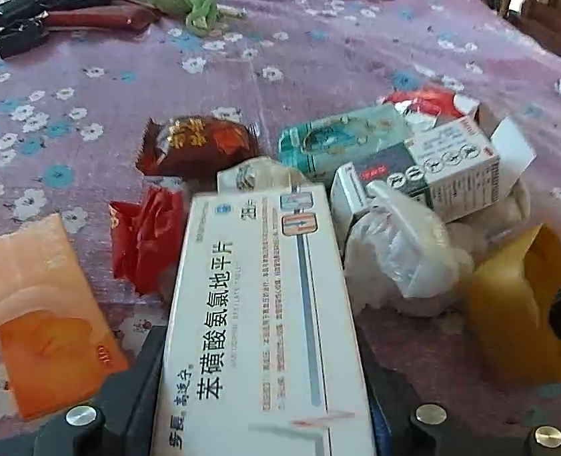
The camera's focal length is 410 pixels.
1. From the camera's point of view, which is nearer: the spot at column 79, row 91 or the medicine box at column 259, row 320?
medicine box at column 259, row 320
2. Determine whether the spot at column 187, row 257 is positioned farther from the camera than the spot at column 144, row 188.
no
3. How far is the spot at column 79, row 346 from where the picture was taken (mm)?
136
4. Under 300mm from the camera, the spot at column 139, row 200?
yes
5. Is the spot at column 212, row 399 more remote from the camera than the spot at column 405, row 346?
no
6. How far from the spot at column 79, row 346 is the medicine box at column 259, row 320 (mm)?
78
